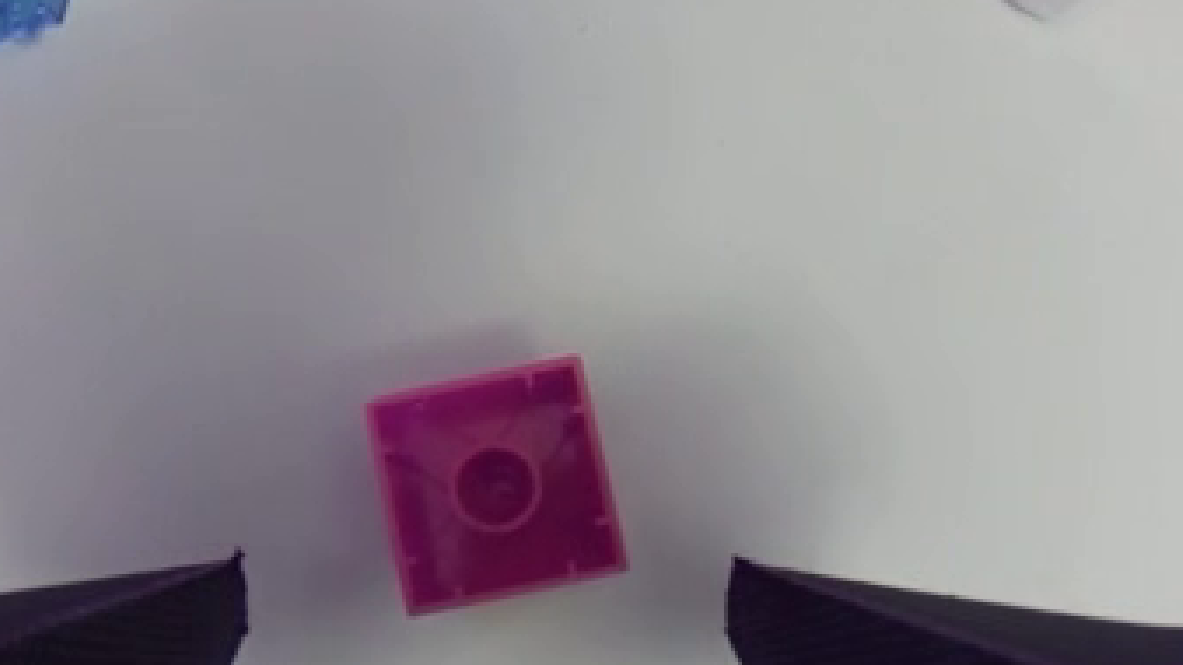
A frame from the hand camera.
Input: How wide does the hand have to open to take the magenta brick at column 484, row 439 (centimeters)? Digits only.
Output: 3.1
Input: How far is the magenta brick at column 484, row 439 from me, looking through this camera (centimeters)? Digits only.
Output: 11.5
